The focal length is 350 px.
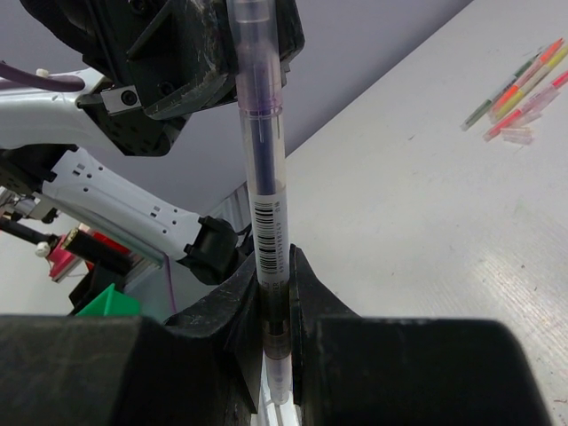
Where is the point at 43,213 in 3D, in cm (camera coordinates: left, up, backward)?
(64.4, -0.6, -89.7)

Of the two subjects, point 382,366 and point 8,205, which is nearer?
point 382,366

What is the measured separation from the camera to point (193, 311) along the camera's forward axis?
3.06 inches

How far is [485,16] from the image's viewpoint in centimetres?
62.4

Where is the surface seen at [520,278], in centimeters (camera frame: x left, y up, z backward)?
(-23.3, -6.8, -35.0)

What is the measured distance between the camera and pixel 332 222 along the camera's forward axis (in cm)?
57.4

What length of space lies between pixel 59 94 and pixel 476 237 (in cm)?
44.1

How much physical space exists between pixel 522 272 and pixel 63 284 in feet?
5.035

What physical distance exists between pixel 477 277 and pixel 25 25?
741mm

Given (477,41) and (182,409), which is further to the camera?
(477,41)

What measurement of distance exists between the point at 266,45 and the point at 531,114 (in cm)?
50.3

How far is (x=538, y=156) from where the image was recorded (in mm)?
411

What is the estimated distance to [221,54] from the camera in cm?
7.0

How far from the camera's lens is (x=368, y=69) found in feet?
2.434

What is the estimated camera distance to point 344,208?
1.880 feet

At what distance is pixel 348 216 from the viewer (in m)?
0.559

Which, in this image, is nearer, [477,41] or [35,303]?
[477,41]

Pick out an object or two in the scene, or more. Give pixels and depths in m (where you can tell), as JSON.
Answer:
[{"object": "clear cap", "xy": [255, 62]}, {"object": "spare pens", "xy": [519, 84], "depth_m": 0.486}, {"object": "clear pen", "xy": [264, 195]}]
